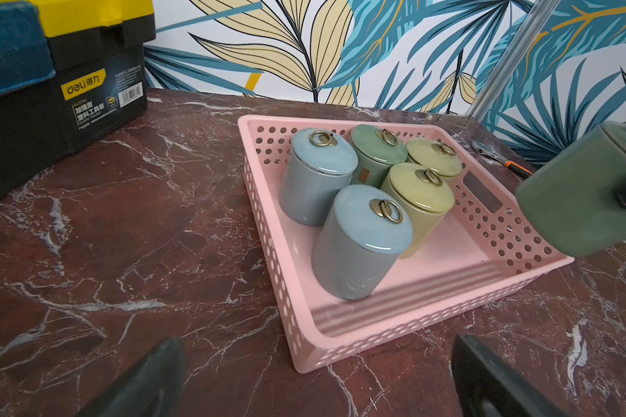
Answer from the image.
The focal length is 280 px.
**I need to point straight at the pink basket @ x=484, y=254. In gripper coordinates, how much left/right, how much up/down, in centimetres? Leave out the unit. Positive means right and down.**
+24.0, +17.6

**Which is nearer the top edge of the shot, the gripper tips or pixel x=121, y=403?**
the gripper tips

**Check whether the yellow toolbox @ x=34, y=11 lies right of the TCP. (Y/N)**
N

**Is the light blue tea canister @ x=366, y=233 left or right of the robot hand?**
right

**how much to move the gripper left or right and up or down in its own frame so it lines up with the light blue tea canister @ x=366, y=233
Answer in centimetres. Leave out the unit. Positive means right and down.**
+4.3, +5.7

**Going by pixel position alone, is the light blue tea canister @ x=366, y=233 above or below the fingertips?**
above

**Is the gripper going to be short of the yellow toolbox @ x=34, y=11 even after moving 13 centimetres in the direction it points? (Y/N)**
Y

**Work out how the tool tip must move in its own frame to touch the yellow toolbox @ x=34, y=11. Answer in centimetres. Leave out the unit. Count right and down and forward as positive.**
-22.6, -10.4, +19.8

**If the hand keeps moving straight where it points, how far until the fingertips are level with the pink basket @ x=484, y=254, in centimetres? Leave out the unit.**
25.9

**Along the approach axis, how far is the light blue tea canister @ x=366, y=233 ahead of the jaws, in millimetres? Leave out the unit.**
140

